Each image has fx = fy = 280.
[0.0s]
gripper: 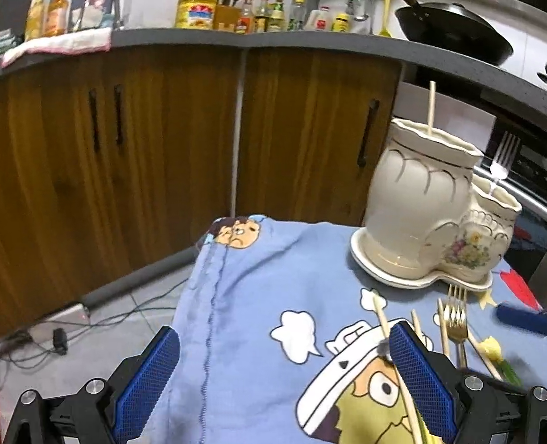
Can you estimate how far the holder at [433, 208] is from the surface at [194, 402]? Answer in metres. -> 0.22
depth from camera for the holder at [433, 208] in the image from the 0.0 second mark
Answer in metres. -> 0.19
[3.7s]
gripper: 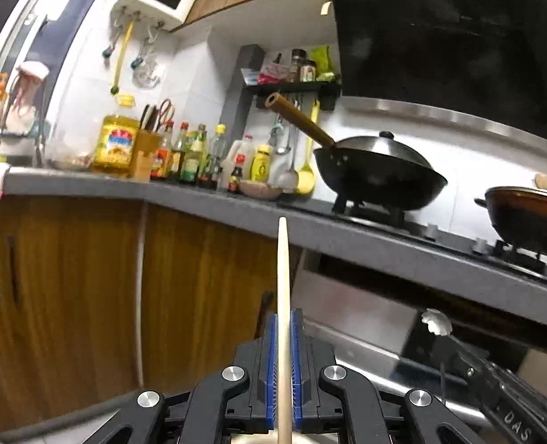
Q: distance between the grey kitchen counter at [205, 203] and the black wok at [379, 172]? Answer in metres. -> 0.36
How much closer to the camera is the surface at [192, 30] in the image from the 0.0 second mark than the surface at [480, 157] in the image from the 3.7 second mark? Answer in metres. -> 0.16
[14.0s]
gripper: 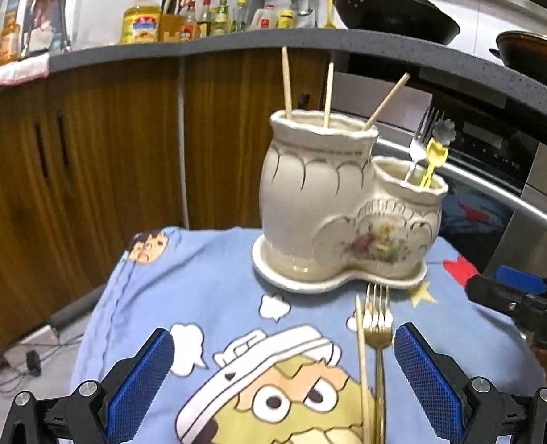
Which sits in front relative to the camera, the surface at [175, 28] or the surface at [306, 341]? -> surface at [306, 341]
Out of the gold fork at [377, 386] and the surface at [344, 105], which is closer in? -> gold fork at [377, 386]
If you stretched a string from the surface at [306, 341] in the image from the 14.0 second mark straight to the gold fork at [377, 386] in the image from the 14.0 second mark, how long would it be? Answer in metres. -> 0.07
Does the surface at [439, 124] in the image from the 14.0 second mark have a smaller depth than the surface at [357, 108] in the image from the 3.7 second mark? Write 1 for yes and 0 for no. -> 1
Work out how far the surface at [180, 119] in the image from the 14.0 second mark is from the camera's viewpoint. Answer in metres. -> 0.78
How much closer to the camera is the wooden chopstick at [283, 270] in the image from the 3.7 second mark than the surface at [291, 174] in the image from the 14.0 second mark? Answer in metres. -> 0.04
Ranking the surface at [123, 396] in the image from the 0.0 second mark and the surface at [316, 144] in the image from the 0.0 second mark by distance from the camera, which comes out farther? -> surface at [316, 144] in the image from the 0.0 second mark
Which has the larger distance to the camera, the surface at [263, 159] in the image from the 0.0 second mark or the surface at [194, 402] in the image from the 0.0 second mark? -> surface at [263, 159] in the image from the 0.0 second mark
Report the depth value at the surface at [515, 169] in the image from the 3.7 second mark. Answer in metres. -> 0.63
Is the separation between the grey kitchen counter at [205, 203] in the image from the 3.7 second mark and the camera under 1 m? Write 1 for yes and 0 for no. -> 1
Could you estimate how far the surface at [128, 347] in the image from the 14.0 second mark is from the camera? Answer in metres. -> 0.17
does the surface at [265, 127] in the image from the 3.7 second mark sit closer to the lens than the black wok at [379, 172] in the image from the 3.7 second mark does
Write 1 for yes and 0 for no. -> 0
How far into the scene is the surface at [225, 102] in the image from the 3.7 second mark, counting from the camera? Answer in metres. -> 1.19
